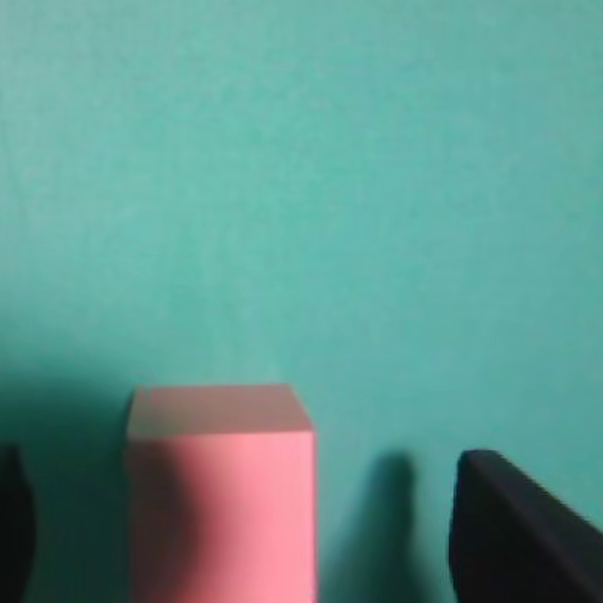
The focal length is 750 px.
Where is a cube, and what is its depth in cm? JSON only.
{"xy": [220, 499], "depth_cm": 11.9}
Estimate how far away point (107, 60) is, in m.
0.14
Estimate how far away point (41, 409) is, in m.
0.14
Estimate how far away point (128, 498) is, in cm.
11.8
